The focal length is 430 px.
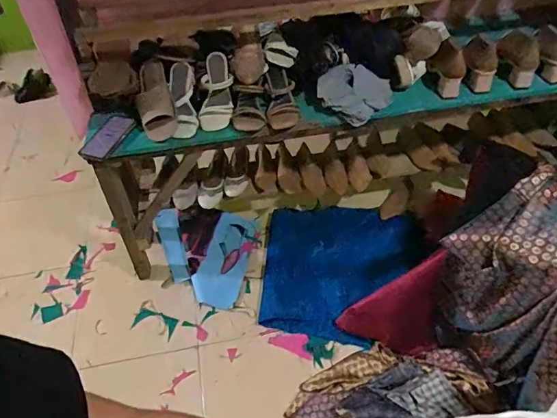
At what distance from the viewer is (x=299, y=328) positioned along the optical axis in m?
1.42

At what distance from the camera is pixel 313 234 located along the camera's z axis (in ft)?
5.58

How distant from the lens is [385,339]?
1325 millimetres

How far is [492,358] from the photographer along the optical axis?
113.1cm

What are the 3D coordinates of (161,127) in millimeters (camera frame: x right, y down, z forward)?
(-303, -211, 1109)

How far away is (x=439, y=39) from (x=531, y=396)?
92.8cm

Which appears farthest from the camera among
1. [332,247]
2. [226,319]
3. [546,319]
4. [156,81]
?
[332,247]

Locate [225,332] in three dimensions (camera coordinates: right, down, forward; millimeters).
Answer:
(-177, 410, 1436)

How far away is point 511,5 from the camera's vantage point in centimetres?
145.5

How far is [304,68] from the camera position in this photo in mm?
1229

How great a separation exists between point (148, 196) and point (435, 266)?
940 mm

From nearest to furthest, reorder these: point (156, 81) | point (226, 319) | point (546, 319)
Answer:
1. point (546, 319)
2. point (156, 81)
3. point (226, 319)

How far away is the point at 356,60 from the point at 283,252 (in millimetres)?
759

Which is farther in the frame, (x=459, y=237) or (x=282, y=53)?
(x=282, y=53)

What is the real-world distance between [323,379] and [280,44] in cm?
99.3

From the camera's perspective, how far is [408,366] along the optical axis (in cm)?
124.3

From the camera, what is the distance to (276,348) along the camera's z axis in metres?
1.39

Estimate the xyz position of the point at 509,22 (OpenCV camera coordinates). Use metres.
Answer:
(0.791, -0.638, 1.466)

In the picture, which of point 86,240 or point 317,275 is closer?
point 317,275

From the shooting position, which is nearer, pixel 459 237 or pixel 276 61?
pixel 459 237

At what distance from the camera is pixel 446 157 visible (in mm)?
1585

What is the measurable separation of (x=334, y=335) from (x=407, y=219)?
609 mm

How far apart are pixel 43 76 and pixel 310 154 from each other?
5.657ft
